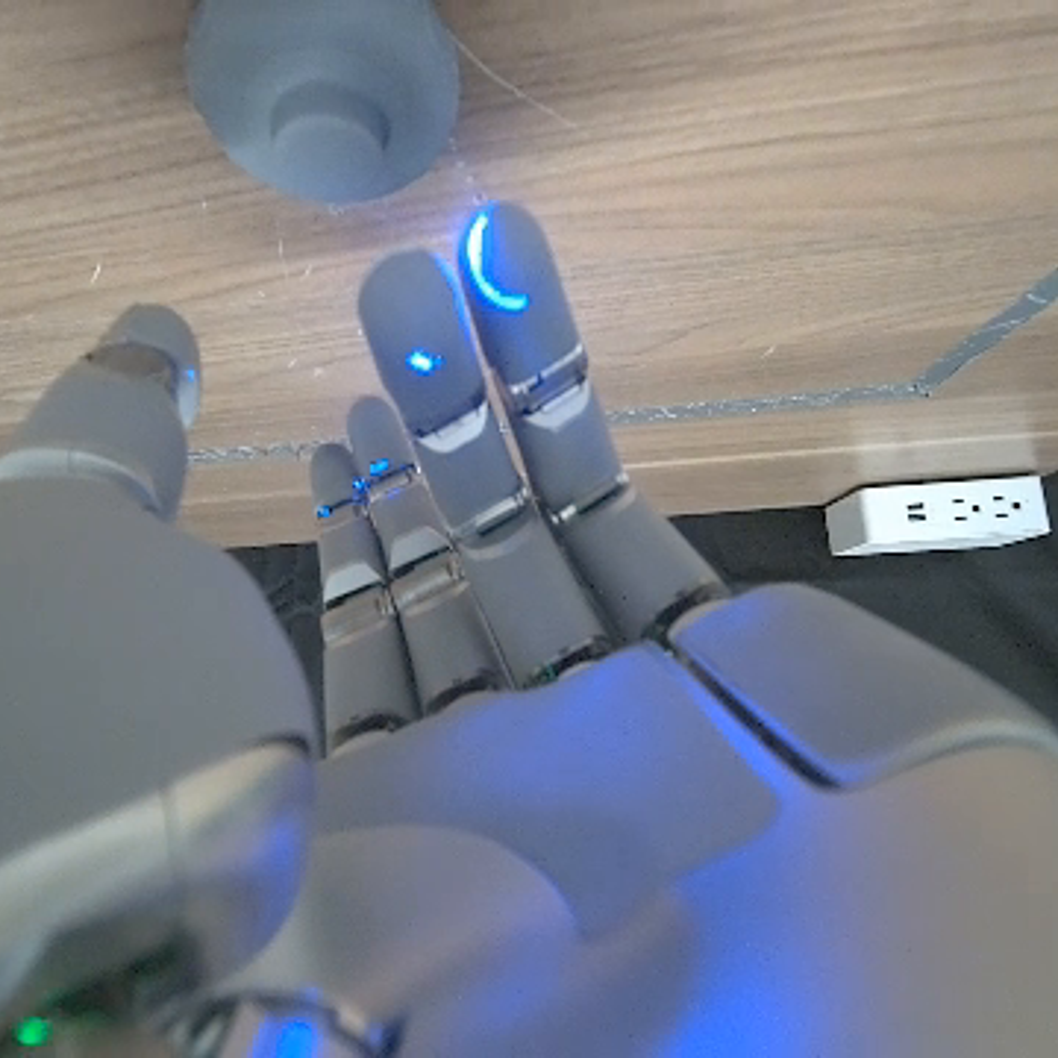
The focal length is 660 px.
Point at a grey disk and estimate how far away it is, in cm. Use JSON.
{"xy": [324, 86], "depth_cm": 13.8}
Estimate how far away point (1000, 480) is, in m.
0.524
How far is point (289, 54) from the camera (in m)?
0.134
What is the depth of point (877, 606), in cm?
58.7
